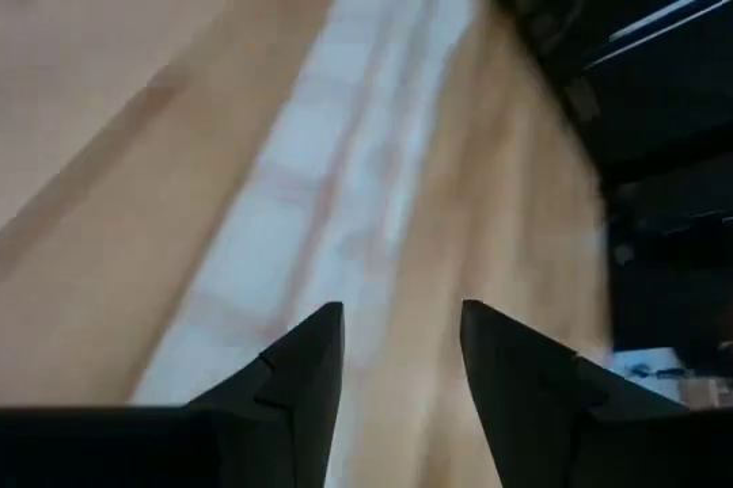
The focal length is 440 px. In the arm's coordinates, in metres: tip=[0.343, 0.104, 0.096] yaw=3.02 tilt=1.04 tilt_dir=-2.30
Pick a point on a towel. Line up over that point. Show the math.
Towel: pixel (325, 178)
Going straight down, the gripper lands at: (212, 374)
Error right in the image ≈ 0.049 m
Error up in the image ≈ 0.116 m
Image right, in the arm's axes = (cos(yaw), sin(yaw)) = (cos(3.02), sin(3.02)) = (-0.993, 0.121)
Image up, in the arm's axes = (-sin(yaw), cos(yaw)) = (-0.121, -0.993)
Move = error right × image right + error up × image up = 0.049 × (-0.993, 0.121) + 0.116 × (-0.121, -0.993) = (-0.063, -0.109) m
Goal = tip + move = (0.343, 0.104) + (-0.063, -0.109) = (0.280, -0.005) m
Length of the move = √((-0.063)² + (-0.109)²) = 0.126 m
Lined up before the move (within 0.02 m)? 0.126 ≥ 0.02, so no
